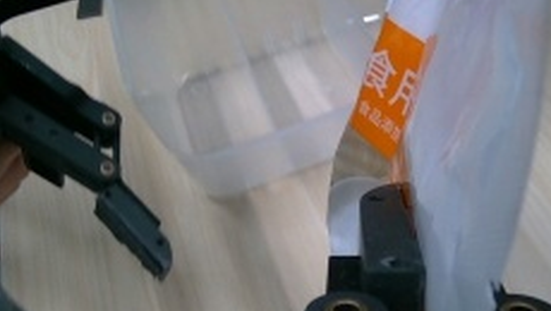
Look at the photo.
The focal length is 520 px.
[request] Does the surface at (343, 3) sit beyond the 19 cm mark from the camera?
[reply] yep
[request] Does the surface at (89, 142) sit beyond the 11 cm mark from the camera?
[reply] yep
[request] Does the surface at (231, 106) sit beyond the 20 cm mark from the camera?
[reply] yep
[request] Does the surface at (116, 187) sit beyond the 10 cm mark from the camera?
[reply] yep
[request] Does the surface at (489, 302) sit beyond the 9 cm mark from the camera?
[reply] nope
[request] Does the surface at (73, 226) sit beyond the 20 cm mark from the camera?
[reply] yep
